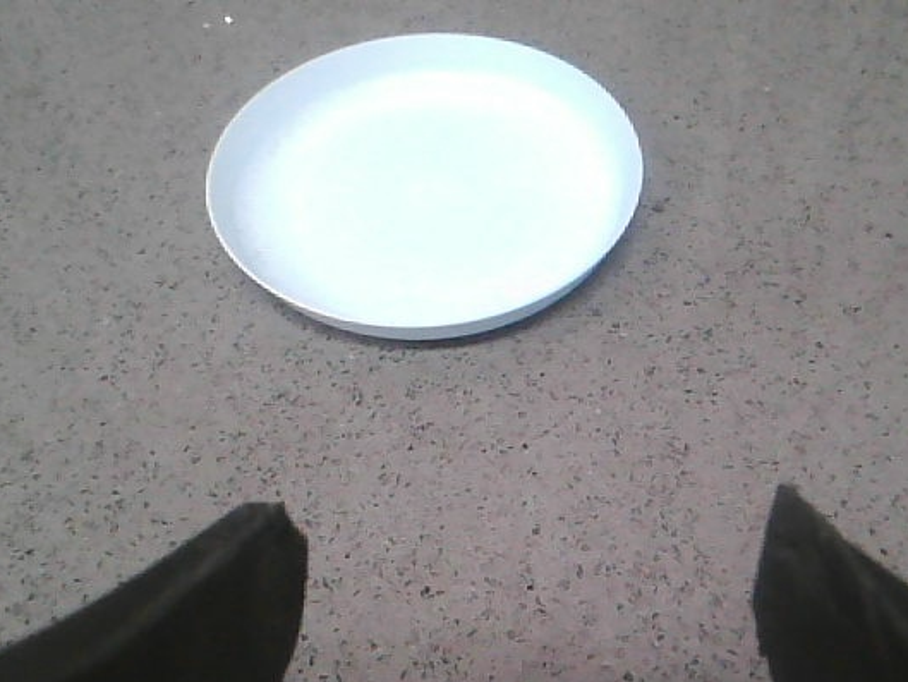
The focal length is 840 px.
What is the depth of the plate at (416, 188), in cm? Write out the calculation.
Physical span ≈ 18.2 cm
Opposite edges: (206, 187), (641, 187)
Apparent span = 641 − 206 = 435 px
Depth = focal length × physical span / apparent span = 840 × 18.2 / 435 = 35.1 cm
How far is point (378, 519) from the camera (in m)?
0.28
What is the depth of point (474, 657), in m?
0.26
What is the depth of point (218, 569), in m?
0.09
